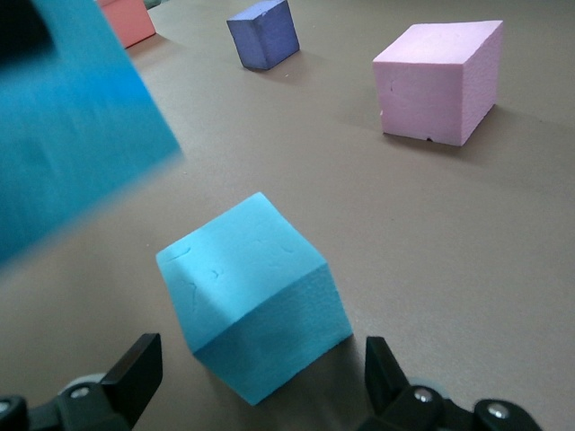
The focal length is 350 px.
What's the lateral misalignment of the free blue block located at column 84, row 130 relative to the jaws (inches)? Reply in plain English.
2.1 inches to the left, more or less.
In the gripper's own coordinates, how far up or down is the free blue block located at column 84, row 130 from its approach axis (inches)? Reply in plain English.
You need 3.6 inches up.
